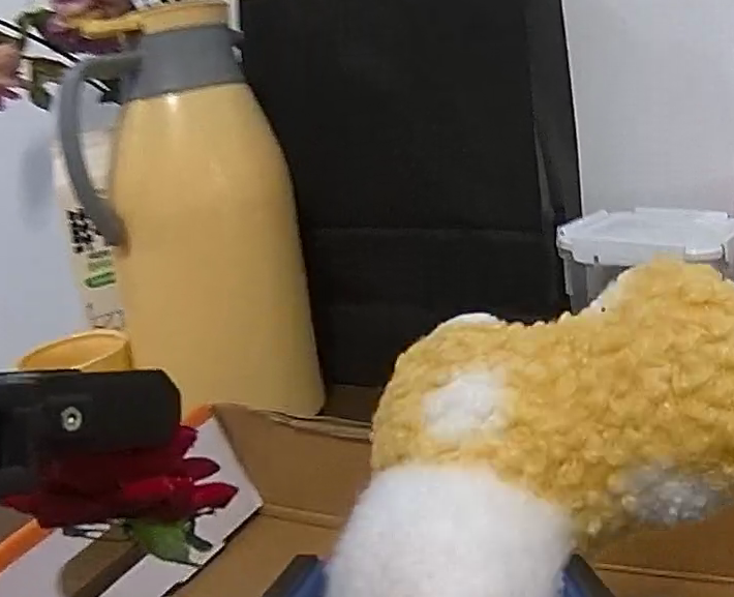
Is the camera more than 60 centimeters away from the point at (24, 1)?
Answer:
Yes
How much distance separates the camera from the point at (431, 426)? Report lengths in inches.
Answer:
5.7
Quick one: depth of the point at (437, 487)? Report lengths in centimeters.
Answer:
13.0
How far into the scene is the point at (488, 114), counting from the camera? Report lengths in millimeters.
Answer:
522
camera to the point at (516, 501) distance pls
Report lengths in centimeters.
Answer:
12.8
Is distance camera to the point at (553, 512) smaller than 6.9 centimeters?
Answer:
No
